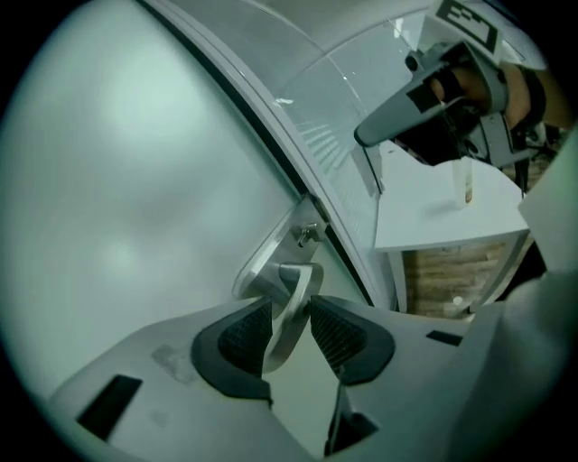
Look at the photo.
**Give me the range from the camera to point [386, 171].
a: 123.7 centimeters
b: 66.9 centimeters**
b

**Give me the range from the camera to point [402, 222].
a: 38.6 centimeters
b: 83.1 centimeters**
a

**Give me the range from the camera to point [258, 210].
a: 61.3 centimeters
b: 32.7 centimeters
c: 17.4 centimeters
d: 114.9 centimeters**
c

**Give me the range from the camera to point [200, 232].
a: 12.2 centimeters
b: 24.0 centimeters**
a

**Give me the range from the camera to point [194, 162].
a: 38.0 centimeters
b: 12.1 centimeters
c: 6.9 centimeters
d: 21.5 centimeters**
b

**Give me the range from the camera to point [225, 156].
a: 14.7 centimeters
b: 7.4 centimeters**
a

